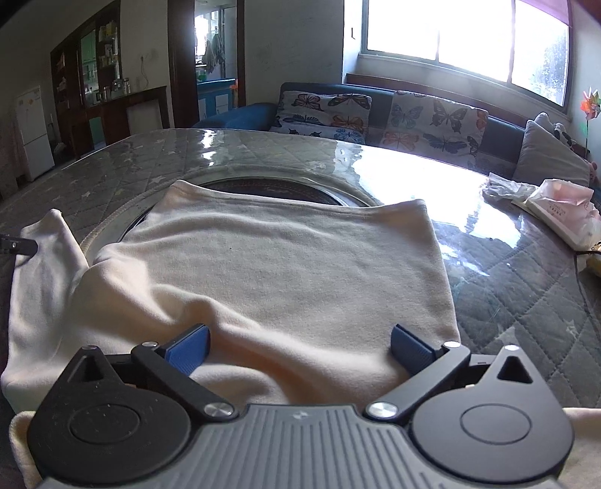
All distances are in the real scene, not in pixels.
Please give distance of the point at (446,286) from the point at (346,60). 2.104 m
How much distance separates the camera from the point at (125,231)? 0.260 m
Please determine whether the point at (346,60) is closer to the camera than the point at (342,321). No
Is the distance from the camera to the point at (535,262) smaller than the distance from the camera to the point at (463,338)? No
